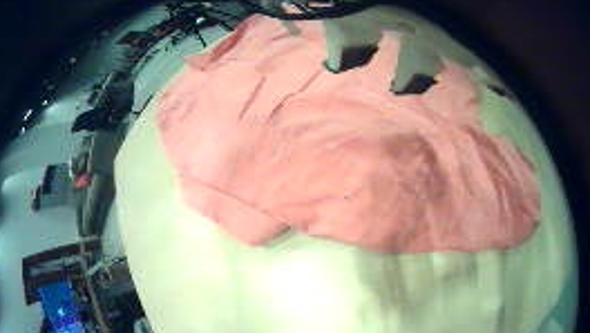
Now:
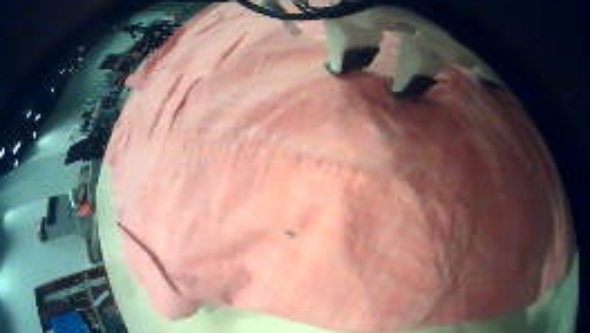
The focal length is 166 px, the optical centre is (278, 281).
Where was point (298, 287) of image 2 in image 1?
[347, 222]
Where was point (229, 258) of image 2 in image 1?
[309, 206]
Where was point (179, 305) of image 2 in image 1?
[273, 228]
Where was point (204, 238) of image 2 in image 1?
[293, 193]
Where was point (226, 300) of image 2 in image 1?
[305, 228]
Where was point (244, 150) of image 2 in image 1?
[327, 155]
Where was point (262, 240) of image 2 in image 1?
[331, 199]
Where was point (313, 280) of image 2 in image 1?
[355, 220]
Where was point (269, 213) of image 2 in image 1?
[336, 188]
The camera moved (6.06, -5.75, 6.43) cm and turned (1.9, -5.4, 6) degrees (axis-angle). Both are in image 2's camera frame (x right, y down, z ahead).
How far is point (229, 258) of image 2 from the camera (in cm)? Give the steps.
In image 1: (309, 206)
Lens distortion: small
With the camera's turn undone = (309, 206) rotated by (-1.9, 5.4, -6) degrees = (317, 207)
Parallax in x = 317 - 229 = 88 px
Pixels from centre = 317 - 278 = 39 px
Depth = (focal length × move right - pixels from centre × move ahead) / parallax = (166 × 6.06 - 39 × 6.43) / 88 = (1005.96 - 250.77) / 88 = 755.19 / 88 = 8.6 cm
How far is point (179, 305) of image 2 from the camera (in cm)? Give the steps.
In image 1: (273, 228)
Lens distortion: too large to triangulate
Depth by eye ≈ 8.6 cm
